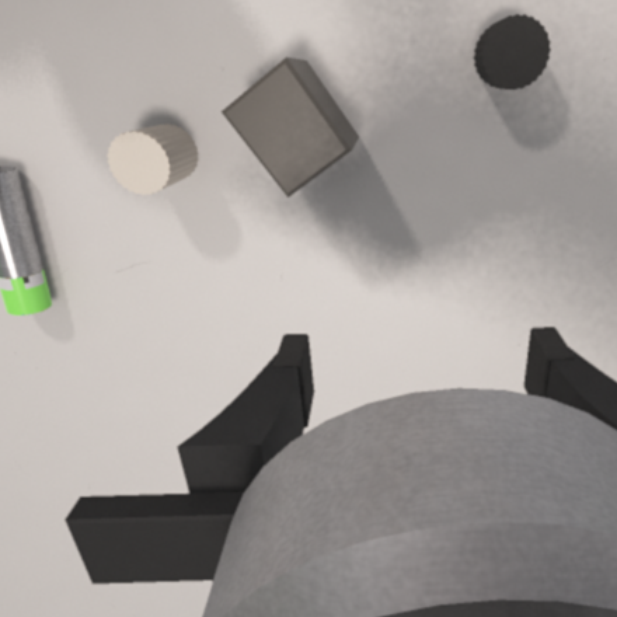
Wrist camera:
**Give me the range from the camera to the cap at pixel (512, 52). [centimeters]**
18.2 centimetres

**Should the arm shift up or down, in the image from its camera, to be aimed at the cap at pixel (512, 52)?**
up

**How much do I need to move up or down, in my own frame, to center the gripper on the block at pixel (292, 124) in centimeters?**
up 5.6 centimetres

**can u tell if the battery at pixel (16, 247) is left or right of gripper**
left

